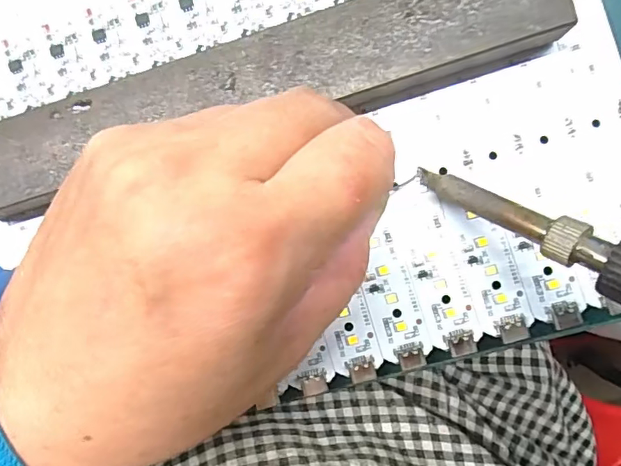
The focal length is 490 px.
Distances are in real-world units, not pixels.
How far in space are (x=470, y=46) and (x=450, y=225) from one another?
0.188 feet

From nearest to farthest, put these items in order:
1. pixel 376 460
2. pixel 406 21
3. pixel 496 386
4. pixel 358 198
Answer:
pixel 358 198, pixel 406 21, pixel 376 460, pixel 496 386

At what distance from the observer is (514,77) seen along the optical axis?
0.571ft

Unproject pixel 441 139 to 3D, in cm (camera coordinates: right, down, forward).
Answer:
(4.5, -3.2, 17.5)

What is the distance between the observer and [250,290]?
9.1 cm

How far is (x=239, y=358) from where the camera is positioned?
0.328ft

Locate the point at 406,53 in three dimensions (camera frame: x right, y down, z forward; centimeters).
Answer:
(3.0, -5.6, 16.0)

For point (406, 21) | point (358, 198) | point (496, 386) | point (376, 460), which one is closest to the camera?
point (358, 198)

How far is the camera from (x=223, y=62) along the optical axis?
162 mm

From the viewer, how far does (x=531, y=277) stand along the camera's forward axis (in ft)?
0.552

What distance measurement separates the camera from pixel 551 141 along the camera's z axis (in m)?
0.172

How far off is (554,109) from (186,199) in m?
0.138

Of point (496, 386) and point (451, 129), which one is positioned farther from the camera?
point (496, 386)

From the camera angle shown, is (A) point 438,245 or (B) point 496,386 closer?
(A) point 438,245

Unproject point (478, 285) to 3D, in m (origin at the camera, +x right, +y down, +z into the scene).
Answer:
(0.057, 0.018, 0.169)

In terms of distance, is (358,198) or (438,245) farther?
(438,245)

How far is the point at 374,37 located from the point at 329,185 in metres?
0.079

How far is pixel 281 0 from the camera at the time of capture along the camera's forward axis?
0.178 m

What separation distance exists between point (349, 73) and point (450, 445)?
21.5cm

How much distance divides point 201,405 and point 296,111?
0.072 metres

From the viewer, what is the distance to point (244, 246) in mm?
89

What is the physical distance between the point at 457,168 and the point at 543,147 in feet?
0.095

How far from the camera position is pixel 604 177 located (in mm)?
170
